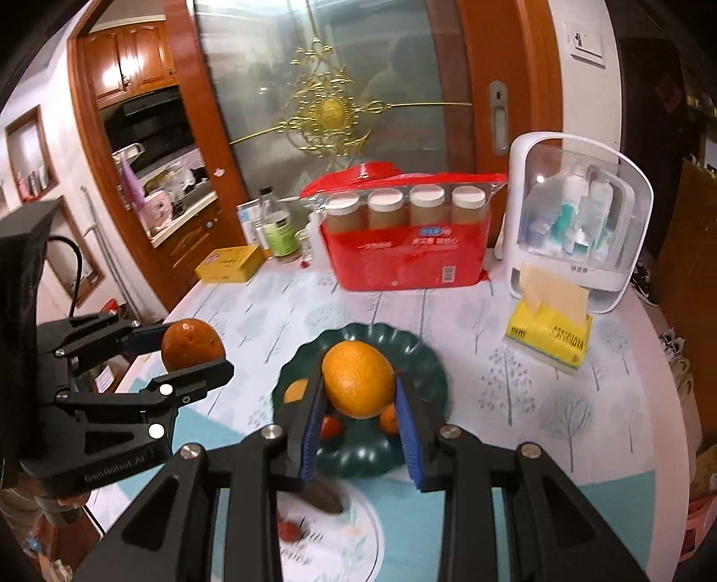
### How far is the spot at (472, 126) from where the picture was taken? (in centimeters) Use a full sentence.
In this image, the depth of the spot at (472, 126) is roughly 43.5 centimetres.

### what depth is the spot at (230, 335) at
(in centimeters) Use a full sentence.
The spot at (230, 335) sits 51.1 centimetres from the camera.

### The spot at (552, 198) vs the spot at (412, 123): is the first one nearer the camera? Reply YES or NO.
YES

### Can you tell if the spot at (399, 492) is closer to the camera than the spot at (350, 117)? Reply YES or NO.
YES

